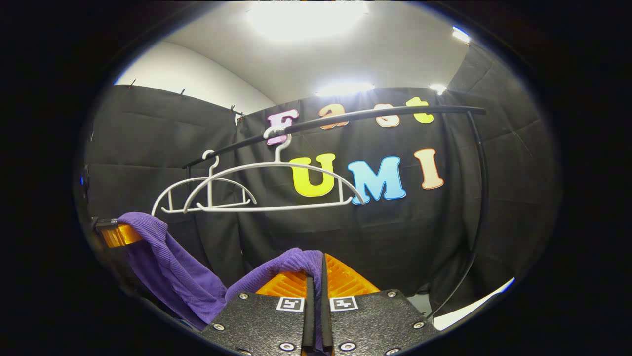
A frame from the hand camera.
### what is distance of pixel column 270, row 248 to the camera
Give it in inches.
roughly 38.7 in

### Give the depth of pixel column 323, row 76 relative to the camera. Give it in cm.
roughly 222.4 cm

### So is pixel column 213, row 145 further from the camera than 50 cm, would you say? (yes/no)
yes

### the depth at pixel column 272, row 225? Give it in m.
roughly 1.010 m

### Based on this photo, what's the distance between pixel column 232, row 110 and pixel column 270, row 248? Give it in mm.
roughly 1479 mm

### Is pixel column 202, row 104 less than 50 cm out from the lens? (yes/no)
no

